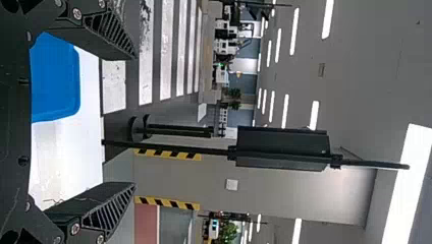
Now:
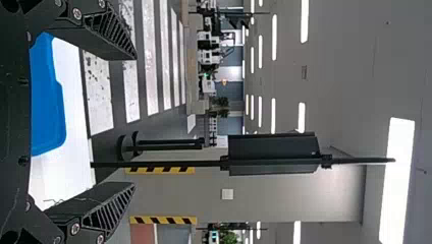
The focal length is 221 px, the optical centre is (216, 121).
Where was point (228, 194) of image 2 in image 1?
[233, 185]
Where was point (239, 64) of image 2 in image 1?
[255, 57]
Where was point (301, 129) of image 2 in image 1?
[312, 127]
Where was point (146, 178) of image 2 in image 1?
[153, 161]
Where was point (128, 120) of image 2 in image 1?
[141, 102]
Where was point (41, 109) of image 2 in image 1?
[58, 76]
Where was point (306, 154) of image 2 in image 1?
[316, 152]
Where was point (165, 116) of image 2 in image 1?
[177, 102]
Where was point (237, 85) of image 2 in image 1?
[251, 78]
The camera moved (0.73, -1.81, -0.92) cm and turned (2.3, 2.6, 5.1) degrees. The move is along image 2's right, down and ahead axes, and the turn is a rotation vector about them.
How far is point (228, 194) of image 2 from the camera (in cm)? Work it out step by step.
Same point in image 1: (233, 185)
Lens distortion: small
Without the rotation = (233, 185) rotated by (-2.3, -2.6, -5.1) degrees = (229, 193)
Disparity in x = 229 - 228 = 1 px, too small to triangulate
Estimated depth: about 251.7 cm
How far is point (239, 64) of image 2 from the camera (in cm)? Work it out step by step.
Same point in image 1: (255, 57)
Lens distortion: small
Without the rotation = (255, 57) rotated by (-2.3, -2.6, -5.1) degrees = (239, 64)
Disparity in x = 239 - 239 = 0 px, too small to triangulate
Estimated depth: about 1062.8 cm
